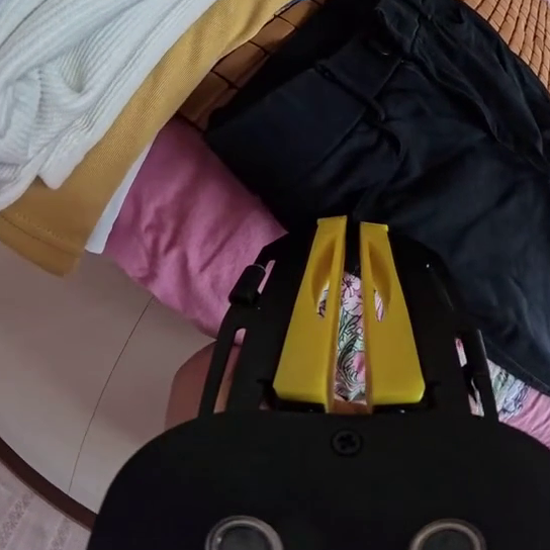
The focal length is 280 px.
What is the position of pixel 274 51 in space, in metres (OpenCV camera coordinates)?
(-0.013, -0.190, 0.201)

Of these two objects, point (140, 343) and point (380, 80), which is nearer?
point (380, 80)

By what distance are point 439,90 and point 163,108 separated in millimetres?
245

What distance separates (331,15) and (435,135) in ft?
0.519

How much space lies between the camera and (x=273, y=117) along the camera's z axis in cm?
16.1

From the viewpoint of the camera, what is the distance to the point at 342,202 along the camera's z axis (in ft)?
0.608

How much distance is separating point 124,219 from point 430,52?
32.0 cm

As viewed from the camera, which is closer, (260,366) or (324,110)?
(260,366)

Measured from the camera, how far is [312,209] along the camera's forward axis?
7.32 inches

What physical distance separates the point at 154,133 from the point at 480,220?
0.916 feet

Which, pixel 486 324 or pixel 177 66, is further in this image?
pixel 486 324

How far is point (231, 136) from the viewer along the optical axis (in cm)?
16.4

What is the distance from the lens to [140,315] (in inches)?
30.29

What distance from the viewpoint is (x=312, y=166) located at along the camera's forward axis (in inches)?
6.81

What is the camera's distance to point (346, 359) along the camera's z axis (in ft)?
0.767

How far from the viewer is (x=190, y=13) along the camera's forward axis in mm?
104

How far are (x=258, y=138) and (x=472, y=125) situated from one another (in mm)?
219

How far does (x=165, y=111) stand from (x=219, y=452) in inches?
6.60

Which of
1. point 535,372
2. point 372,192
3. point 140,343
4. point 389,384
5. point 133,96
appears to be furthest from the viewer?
point 140,343

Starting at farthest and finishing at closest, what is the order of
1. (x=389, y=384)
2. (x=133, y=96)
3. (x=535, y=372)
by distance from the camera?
1. (x=535, y=372)
2. (x=133, y=96)
3. (x=389, y=384)

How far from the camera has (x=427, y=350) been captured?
68 mm

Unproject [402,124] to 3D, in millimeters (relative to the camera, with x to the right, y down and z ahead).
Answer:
(103, -125, 198)

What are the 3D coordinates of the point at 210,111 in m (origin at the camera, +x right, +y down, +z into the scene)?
(-0.056, -0.122, 0.200)
